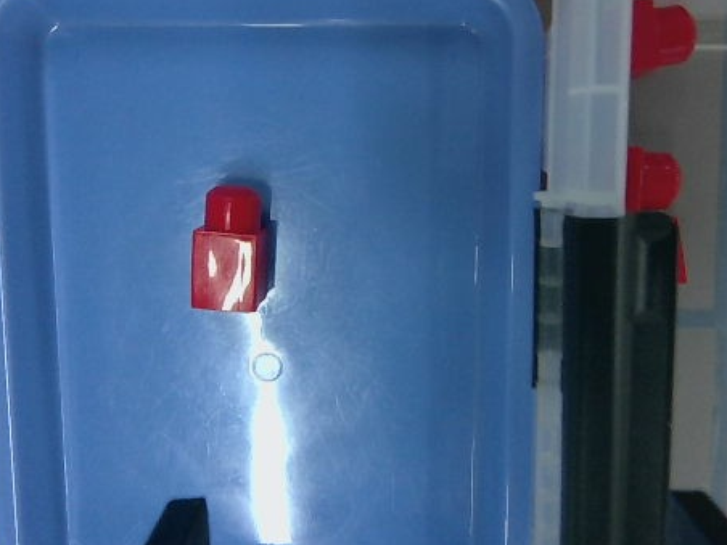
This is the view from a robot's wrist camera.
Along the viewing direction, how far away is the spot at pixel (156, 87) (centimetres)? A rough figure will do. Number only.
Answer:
35
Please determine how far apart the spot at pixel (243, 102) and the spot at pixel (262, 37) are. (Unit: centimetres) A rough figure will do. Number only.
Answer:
3
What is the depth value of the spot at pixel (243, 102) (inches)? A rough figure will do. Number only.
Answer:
14
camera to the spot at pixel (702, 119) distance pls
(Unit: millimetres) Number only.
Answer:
362
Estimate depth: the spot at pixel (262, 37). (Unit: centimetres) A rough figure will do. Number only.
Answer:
35
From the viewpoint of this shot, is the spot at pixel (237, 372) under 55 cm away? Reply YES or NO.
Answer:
YES
